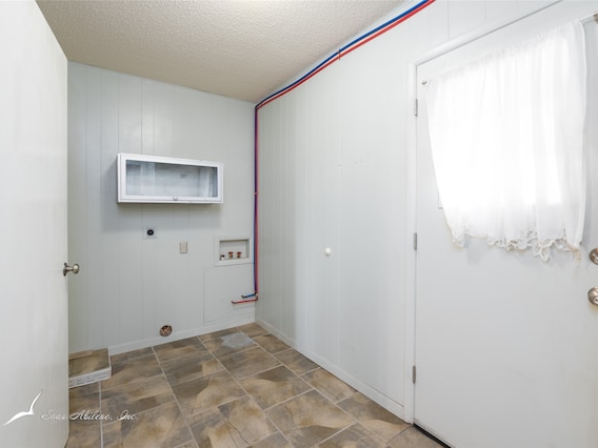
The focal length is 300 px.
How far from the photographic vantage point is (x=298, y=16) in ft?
6.34

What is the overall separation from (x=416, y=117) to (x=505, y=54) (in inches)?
19.4

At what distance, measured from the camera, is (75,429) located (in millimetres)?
1774

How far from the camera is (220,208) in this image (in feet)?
10.7

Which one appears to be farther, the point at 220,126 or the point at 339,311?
the point at 220,126

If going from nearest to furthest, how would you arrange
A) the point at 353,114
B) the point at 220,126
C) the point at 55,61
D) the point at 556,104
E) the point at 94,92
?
the point at 556,104 → the point at 55,61 → the point at 353,114 → the point at 94,92 → the point at 220,126

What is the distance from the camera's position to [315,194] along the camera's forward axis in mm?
2542

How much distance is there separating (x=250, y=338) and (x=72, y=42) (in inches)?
114

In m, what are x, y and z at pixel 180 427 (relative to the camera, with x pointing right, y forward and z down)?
(-0.71, 1.80, 1.22)

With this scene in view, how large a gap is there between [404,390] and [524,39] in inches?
75.8

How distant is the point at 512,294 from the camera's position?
1.35m

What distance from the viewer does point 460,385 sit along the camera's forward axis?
155 cm

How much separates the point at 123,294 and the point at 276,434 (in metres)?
1.91

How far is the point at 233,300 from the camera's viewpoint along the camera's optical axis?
11.0ft

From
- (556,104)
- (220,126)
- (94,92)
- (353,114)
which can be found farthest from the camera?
(220,126)

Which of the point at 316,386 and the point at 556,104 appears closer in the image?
the point at 556,104

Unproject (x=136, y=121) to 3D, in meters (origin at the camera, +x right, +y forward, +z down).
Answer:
(-1.51, 2.80, -0.96)

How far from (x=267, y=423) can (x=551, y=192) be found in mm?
1915

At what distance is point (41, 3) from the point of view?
5.99 feet

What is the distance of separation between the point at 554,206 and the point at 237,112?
297 cm

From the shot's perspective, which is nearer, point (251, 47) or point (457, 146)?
point (457, 146)

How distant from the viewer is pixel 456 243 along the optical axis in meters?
1.56

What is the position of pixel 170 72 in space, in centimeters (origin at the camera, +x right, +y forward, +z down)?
(-116, 270, -137)
